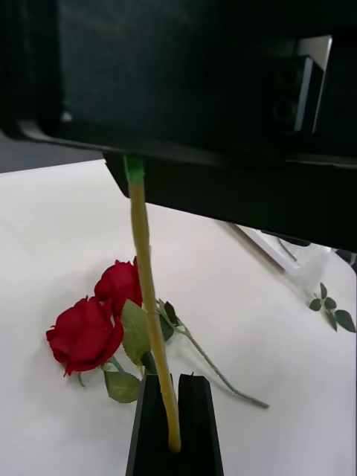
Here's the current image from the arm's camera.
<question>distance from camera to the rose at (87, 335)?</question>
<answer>30.6 centimetres</answer>
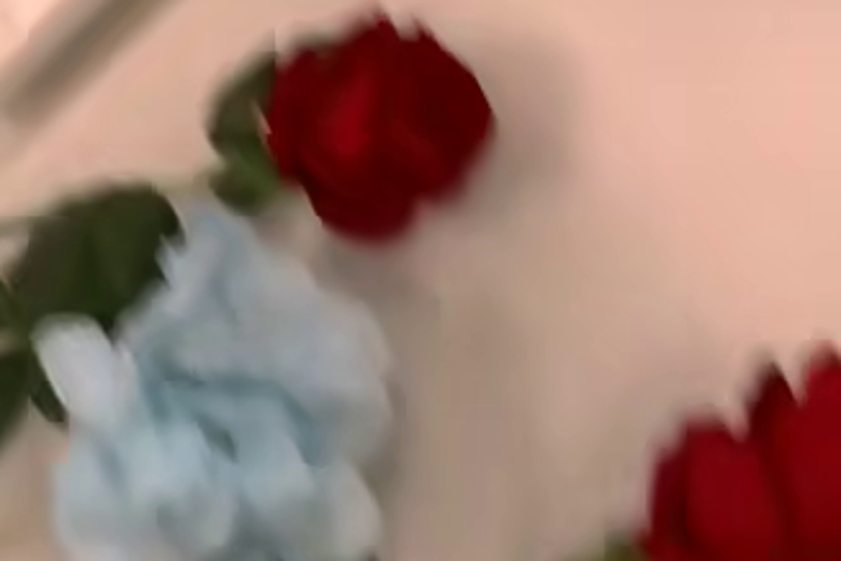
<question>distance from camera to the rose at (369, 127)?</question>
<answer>36.3 centimetres</answer>
